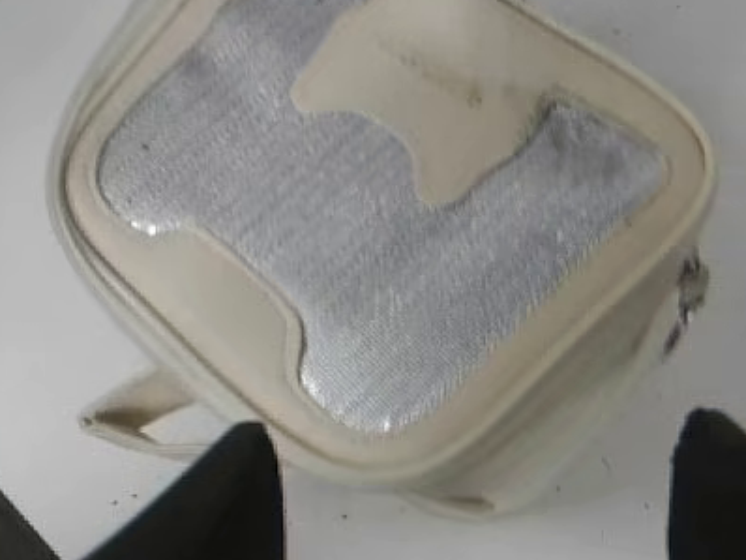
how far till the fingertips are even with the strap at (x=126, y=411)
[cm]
24.3 centimetres.
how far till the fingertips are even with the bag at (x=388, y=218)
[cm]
13.4 centimetres.
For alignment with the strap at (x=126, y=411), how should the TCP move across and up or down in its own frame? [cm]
Left by 14.5 centimetres / down by 13.2 centimetres.
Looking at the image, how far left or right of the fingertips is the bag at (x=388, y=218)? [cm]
Left by 2.1 centimetres.
